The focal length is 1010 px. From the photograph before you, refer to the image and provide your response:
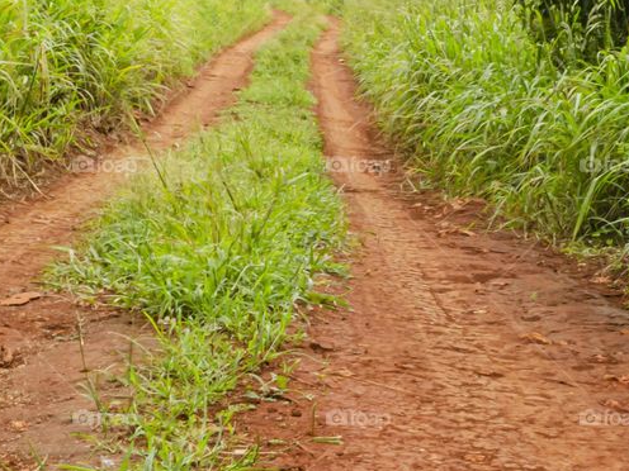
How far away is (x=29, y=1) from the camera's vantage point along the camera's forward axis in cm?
703

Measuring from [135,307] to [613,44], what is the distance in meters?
3.73

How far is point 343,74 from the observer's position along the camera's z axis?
41.9 ft

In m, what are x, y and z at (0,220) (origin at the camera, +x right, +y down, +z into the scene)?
(-1.70, -0.08, 5.51)

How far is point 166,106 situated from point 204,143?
8.40 feet

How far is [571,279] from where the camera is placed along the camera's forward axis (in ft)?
16.4

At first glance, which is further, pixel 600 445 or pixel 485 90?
pixel 485 90

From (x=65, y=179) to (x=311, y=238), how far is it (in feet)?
7.29

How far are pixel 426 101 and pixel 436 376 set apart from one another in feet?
14.6

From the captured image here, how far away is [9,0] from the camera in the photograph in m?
6.42

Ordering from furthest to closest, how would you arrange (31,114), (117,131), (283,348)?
(117,131)
(31,114)
(283,348)

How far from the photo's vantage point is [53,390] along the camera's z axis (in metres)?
3.32

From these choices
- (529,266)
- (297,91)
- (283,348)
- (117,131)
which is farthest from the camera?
(297,91)

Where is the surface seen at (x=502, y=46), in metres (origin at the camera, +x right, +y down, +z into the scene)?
(1.45, -1.46, 7.69)

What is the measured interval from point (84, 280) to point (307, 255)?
3.28 ft

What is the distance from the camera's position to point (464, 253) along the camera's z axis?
552 cm

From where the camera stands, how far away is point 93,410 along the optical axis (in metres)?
3.07

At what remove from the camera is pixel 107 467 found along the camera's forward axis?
2.72 meters

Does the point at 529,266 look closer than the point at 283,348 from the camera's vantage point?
No

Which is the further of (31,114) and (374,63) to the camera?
(374,63)

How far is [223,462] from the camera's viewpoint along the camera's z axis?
2.75 meters

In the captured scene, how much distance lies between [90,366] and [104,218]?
177 cm

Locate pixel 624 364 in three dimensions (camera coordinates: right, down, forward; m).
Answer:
(1.19, 0.49, 3.87)
